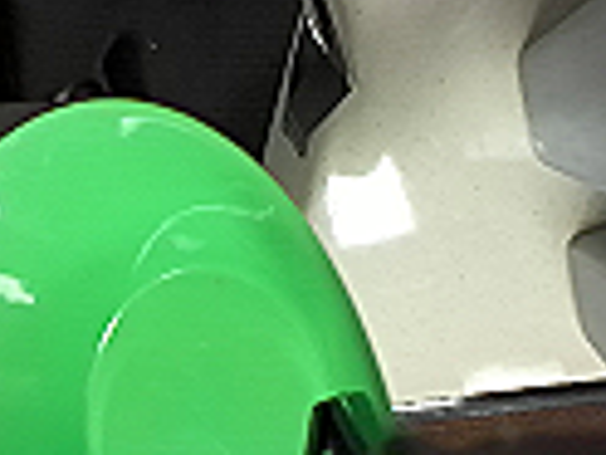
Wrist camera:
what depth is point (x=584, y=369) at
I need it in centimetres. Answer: Roughly 76.9 cm from the viewpoint.
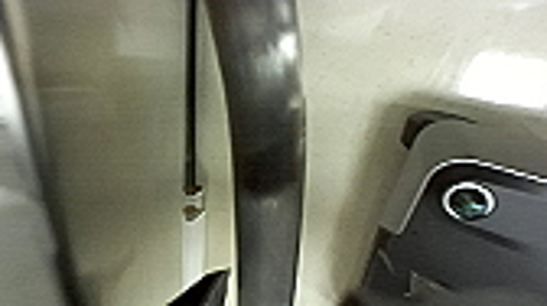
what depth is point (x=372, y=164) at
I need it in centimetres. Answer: Roughly 70.2 cm from the viewpoint.
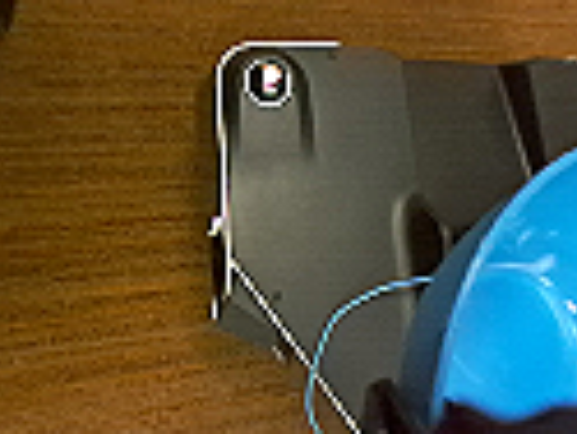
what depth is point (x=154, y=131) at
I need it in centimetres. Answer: Roughly 72.2 cm from the viewpoint.
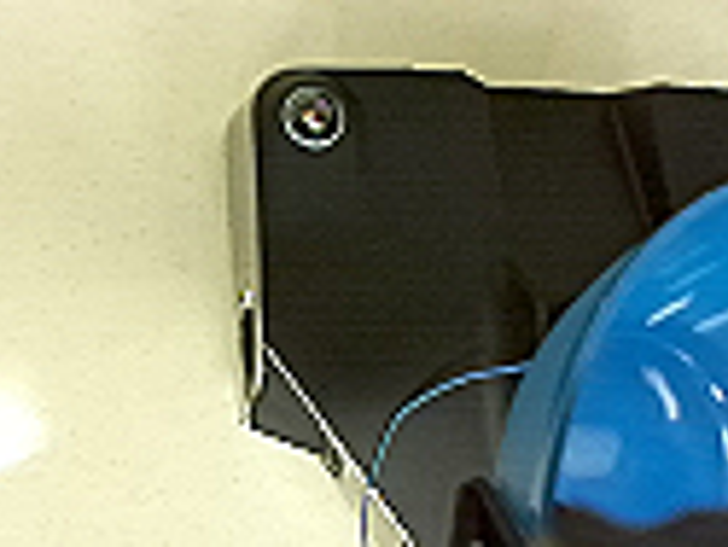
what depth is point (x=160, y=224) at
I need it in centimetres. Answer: Roughly 72.8 cm from the viewpoint.
